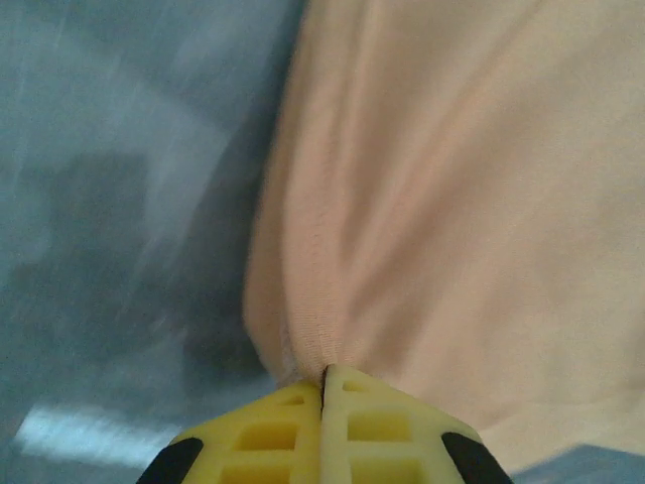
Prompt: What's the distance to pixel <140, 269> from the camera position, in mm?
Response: 134 millimetres

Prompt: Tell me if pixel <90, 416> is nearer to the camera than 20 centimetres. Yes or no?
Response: yes

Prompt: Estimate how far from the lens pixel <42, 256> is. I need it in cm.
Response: 12.0 centimetres

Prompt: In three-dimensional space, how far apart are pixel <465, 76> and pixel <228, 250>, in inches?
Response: 5.3 inches

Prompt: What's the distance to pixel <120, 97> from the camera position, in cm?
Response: 12.5 centimetres

